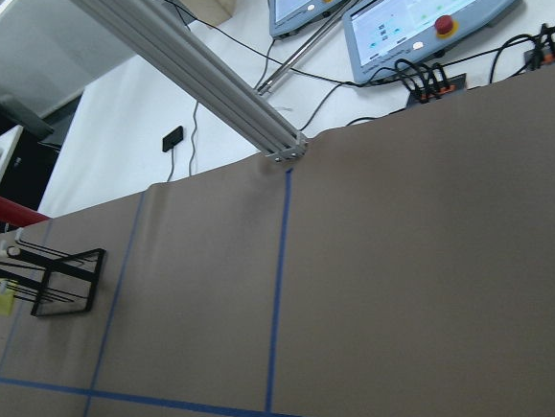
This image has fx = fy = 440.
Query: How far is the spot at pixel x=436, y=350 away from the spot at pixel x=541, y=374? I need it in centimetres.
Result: 9.5 centimeters
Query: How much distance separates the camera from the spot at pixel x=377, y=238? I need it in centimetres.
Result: 55.4 centimeters
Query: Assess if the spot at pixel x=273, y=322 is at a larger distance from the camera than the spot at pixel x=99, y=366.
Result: no
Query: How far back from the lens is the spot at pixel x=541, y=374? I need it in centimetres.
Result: 39.2 centimeters
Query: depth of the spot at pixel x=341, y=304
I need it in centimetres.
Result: 54.7 centimeters
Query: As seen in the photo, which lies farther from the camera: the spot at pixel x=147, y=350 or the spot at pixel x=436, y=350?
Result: the spot at pixel x=147, y=350
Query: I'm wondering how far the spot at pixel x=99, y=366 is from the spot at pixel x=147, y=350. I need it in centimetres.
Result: 13.4 centimeters
